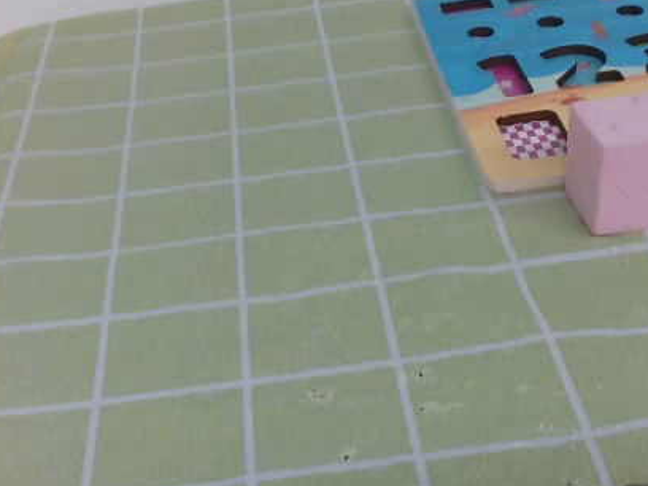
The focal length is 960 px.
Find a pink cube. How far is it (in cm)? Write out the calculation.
Pixel: (634, 156)
Endpoints: (626, 95), (642, 227)
Size in the image = sqrt((642 - 626)^2 + (227 - 95)^2) = 133 px
True size: about 4.8 cm
Depth = focal length * true size / size in the image = 960 * 4.8 / 133 = 34.6 cm
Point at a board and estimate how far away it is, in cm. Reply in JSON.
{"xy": [521, 50], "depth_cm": 45.8}
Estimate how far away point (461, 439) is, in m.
0.28
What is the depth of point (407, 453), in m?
0.28
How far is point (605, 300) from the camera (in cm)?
32.3
